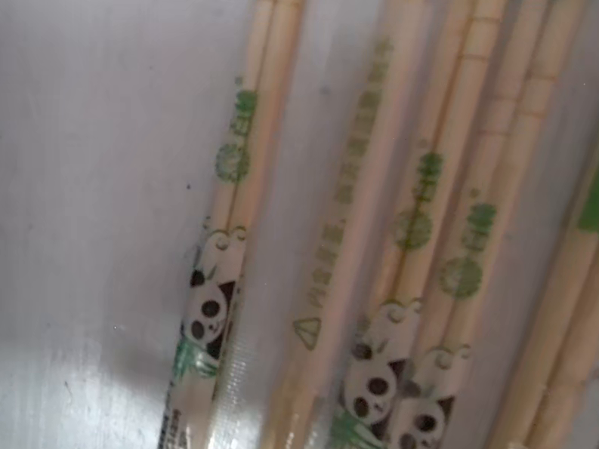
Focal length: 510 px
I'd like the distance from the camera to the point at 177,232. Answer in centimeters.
About 12 cm from the camera.

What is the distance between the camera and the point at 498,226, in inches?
Somewhere near 5 in.

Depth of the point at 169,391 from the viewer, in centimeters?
Estimated at 12 cm.

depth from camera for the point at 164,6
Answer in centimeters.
Close to 12 cm.

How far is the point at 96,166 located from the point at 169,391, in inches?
They're about 2 in apart.

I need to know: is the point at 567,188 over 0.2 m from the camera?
no

